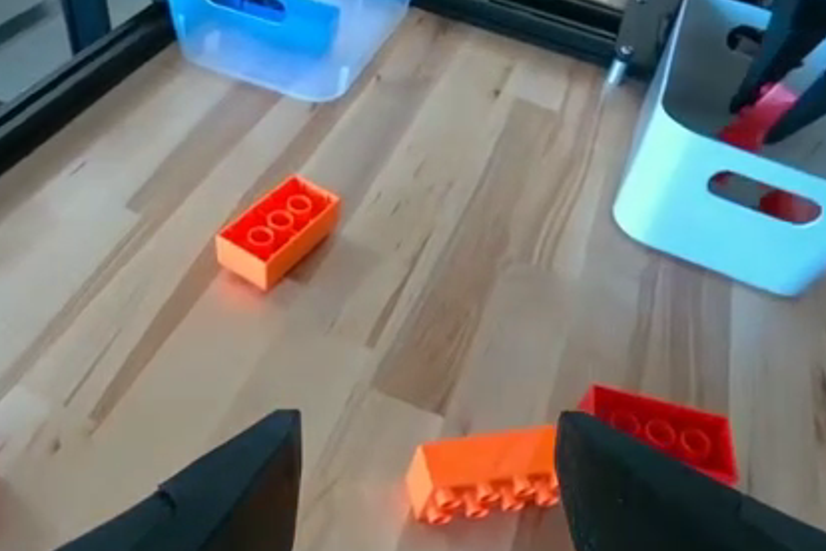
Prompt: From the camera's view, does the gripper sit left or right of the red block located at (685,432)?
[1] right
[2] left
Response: 2

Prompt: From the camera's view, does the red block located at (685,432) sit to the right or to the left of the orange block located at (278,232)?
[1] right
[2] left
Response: 1

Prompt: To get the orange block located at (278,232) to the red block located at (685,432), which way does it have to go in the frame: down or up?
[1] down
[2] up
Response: 1

